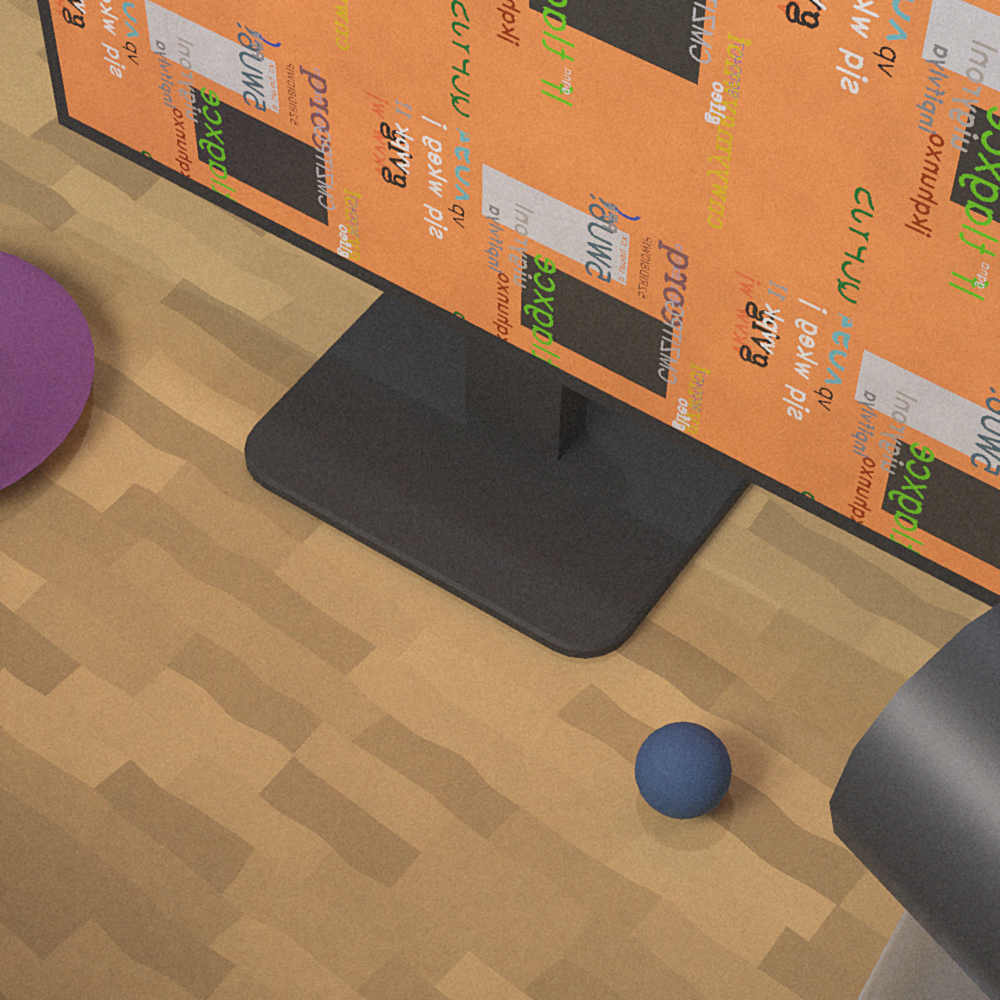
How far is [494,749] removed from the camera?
110.3 centimetres

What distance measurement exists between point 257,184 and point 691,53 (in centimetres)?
30.1

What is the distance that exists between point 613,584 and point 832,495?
13.0 centimetres

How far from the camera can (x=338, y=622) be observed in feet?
3.756

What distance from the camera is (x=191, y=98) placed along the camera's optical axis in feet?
3.766

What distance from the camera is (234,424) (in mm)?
1218

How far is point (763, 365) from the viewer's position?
3.391ft

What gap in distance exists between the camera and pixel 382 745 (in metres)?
1.103

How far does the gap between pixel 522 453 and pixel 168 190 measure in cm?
26.9

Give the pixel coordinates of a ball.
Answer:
(683,770)

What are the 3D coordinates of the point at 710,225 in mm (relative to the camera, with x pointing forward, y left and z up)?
(992, -86, 112)

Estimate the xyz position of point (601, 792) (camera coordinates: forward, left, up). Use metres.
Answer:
(1.089, -0.046, -0.131)

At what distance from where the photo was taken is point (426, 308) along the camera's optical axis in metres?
1.153

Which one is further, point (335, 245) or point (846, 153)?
point (335, 245)

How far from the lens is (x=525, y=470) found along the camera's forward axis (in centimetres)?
118.9

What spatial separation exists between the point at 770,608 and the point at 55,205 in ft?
1.484

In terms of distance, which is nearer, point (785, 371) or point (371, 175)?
point (785, 371)

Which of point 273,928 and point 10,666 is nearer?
point 273,928
